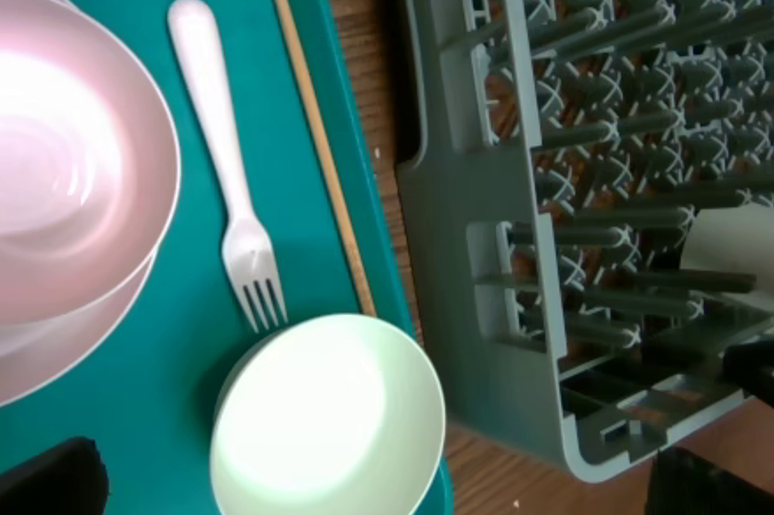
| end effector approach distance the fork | 19 cm. |
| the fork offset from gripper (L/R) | Left 7 cm. |
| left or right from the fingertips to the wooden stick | Left. |
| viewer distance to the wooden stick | 31 cm. |
